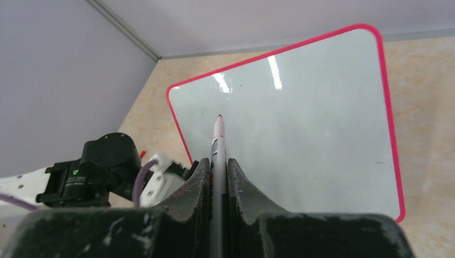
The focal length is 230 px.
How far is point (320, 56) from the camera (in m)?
0.292
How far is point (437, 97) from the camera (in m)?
0.397
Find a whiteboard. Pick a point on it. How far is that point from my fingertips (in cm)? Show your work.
Where the fingertips would meet: at (221, 162), depth ≈ 14.9 cm
Whiteboard: at (300, 99), depth ≈ 32.7 cm
Ahead = object depth - fingertip depth = 32.7 - 14.9 = 17.8 cm
Right of the fingertips ≈ 10.7 cm
Down from the fingertips ≈ -6.5 cm
Distance = √(ahead² + right² + down²) = √(17.8² + 10.7² + (-6.5)²) = 21.8 cm
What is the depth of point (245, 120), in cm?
37.8
